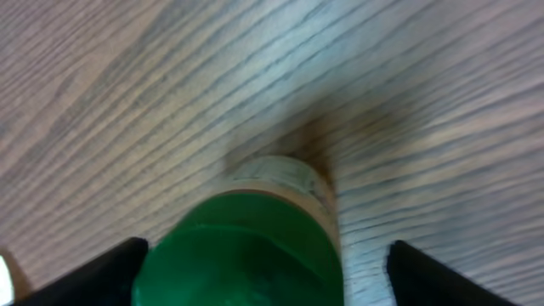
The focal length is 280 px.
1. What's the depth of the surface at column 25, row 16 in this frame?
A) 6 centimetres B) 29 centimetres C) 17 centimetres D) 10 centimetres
C
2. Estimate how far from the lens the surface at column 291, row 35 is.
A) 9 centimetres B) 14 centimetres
B
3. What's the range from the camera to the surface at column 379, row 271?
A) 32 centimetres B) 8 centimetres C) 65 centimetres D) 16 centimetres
D
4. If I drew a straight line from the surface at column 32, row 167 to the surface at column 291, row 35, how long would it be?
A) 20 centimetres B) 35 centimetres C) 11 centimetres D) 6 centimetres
A
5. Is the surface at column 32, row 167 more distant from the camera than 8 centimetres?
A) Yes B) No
A
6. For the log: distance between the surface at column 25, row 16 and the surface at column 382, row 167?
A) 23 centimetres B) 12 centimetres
A
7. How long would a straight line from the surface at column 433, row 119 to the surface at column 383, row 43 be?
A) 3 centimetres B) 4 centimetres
B
